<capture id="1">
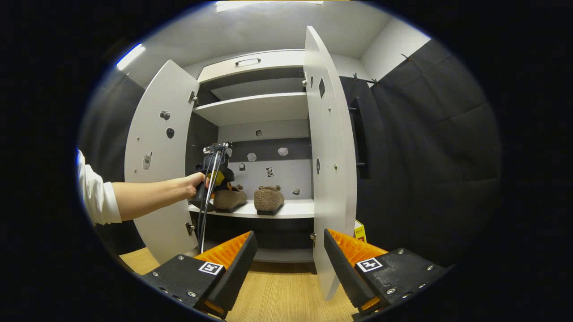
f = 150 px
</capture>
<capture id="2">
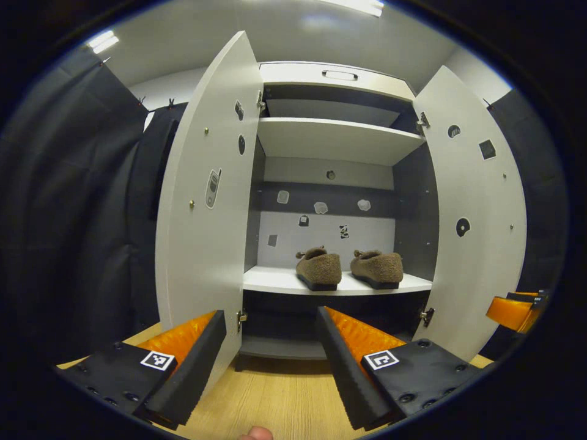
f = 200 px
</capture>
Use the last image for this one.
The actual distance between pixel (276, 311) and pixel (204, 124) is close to 763 millimetres.
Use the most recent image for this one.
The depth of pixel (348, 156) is 671 millimetres.
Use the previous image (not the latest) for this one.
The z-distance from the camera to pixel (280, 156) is 734 millimetres.
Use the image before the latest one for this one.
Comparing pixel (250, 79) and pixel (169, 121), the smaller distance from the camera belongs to pixel (169, 121).
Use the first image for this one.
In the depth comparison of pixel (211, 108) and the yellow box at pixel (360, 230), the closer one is the yellow box at pixel (360, 230).
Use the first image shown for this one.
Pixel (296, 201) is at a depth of 621 millimetres.
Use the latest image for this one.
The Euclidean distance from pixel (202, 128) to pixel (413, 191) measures 626 millimetres.
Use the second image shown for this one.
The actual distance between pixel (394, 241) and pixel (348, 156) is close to 402 millimetres.
